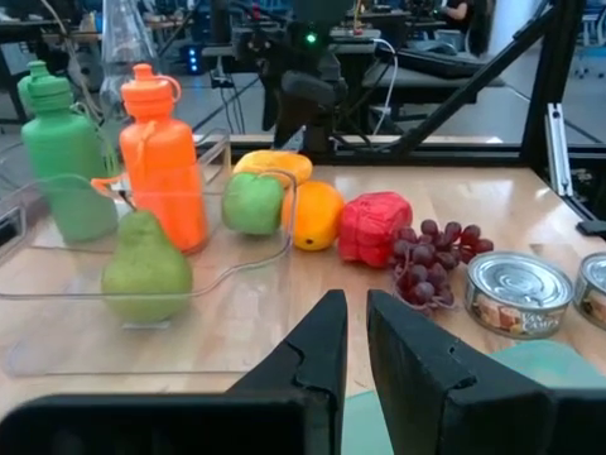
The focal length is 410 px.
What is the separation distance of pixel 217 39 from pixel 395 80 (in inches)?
19.61

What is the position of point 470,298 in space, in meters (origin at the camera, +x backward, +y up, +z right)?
(-0.361, -0.064, 0.150)

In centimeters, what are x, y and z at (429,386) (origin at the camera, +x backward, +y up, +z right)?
(-6.2, -2.5, 2.0)

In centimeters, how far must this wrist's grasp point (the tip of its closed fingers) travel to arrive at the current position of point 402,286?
26.3

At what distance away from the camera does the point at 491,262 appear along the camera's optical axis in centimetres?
37.7

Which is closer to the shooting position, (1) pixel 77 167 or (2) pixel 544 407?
(2) pixel 544 407

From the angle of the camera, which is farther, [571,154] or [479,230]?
[571,154]

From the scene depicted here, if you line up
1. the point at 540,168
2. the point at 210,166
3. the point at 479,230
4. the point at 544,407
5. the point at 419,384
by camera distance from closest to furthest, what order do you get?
1. the point at 544,407
2. the point at 419,384
3. the point at 479,230
4. the point at 210,166
5. the point at 540,168

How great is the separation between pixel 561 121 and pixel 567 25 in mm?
134

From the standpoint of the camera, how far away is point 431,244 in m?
0.397

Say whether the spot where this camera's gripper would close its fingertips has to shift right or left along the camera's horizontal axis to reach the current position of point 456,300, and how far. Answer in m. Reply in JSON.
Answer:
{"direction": "right", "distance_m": 0.132}

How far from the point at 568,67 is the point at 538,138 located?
10.8cm

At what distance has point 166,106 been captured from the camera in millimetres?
416

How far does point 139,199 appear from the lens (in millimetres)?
444

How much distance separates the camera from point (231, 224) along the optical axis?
48.1 centimetres

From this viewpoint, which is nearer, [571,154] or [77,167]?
[77,167]

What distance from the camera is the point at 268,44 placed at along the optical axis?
0.486m

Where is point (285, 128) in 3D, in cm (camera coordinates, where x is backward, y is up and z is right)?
(-52.0, 12.5, -2.1)

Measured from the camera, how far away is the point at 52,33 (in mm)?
3765

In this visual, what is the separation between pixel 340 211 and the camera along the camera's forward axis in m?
0.451

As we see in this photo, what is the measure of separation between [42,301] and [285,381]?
11.20 inches

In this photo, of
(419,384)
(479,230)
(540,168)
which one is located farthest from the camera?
(540,168)

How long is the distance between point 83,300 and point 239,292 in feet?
0.357

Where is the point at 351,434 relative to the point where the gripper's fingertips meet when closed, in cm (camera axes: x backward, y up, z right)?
(-16.2, -11.8, 1.9)

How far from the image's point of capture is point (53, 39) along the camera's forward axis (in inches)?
149.19

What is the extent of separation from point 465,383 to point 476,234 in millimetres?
384

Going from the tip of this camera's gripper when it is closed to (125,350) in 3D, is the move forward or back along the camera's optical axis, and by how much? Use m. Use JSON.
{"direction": "forward", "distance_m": 0.233}
